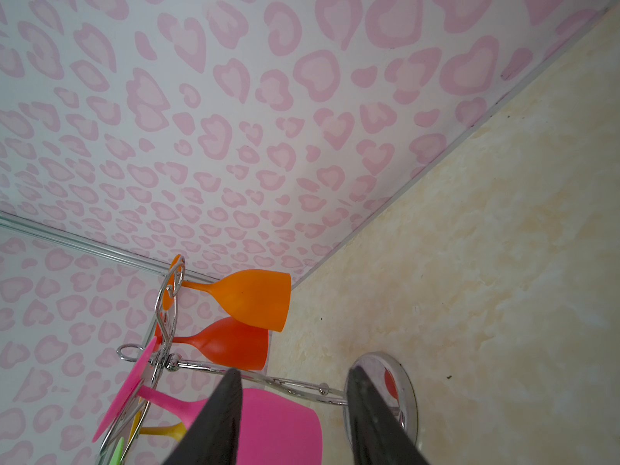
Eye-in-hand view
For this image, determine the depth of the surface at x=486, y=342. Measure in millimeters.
304

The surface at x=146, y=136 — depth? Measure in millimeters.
517

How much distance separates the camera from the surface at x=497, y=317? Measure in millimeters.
303

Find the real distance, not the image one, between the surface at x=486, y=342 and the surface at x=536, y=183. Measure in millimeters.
176

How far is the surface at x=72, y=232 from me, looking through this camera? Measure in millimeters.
799

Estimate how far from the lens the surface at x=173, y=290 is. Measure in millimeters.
345

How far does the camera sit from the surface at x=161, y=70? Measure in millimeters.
417

